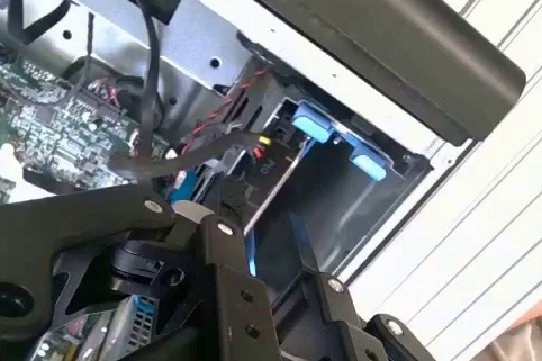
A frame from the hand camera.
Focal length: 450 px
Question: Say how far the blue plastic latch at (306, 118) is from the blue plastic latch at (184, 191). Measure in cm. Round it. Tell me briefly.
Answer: 10 centimetres

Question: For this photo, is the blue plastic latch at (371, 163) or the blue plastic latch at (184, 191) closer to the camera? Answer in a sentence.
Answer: It looks like the blue plastic latch at (371, 163) is nearer.

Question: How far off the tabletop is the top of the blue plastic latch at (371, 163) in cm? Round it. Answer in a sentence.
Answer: Its top is 16 centimetres up.

